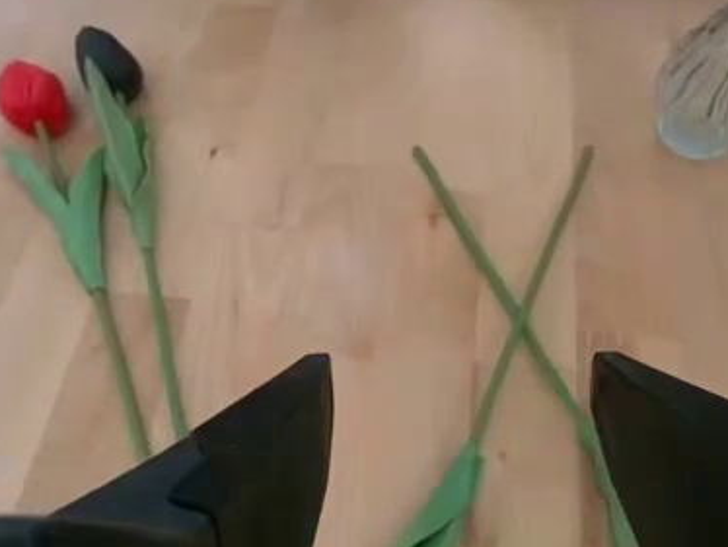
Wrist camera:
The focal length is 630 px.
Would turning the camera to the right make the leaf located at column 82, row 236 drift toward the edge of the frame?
yes

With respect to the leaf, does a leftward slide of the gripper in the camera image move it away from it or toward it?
toward it

